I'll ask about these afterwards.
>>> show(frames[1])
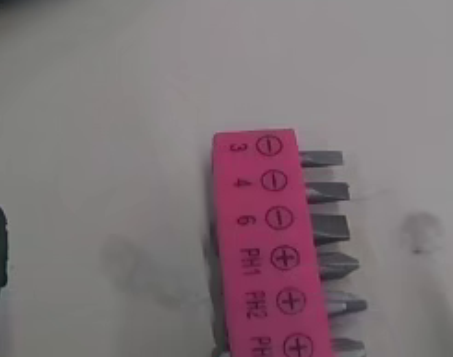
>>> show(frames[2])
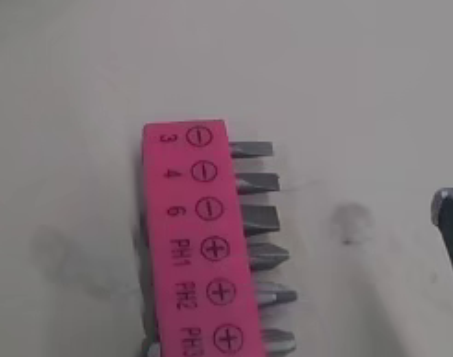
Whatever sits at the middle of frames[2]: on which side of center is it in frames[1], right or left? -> right
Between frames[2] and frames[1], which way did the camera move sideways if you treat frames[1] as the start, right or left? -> right
